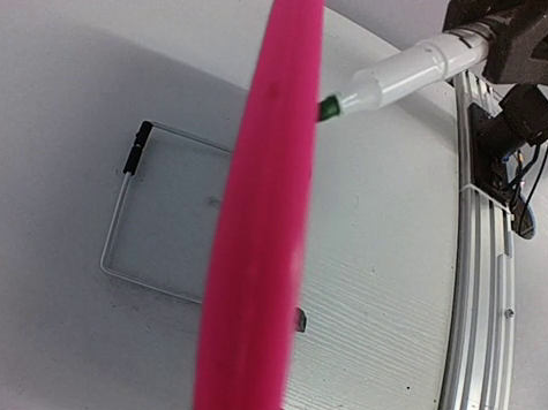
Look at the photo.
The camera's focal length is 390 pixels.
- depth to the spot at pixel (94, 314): 26.5 centimetres
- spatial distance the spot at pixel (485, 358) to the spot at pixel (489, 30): 40.1 centimetres
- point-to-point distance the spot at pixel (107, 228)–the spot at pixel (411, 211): 33.1 centimetres
